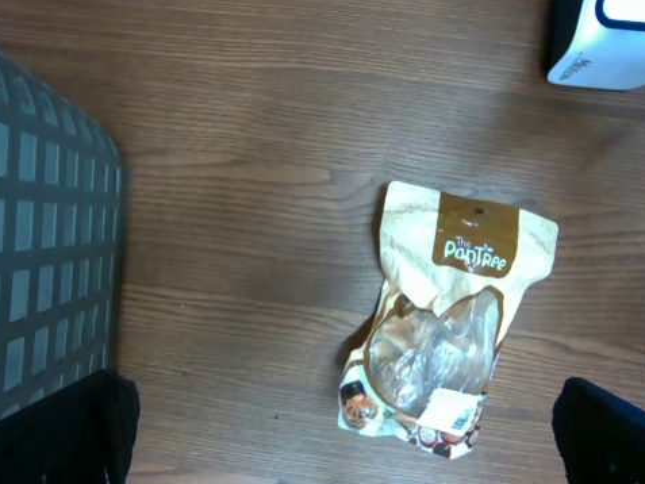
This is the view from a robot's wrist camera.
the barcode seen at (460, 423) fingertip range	12.6 inches
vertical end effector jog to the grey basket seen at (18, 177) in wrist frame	up by 0.2 inches
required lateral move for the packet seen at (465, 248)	right
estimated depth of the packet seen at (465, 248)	13.7 inches
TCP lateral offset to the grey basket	left by 6.4 inches
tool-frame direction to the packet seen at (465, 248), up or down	down
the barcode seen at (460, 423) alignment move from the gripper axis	right by 4.1 inches, down by 9.1 inches
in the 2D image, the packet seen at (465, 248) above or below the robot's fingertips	above
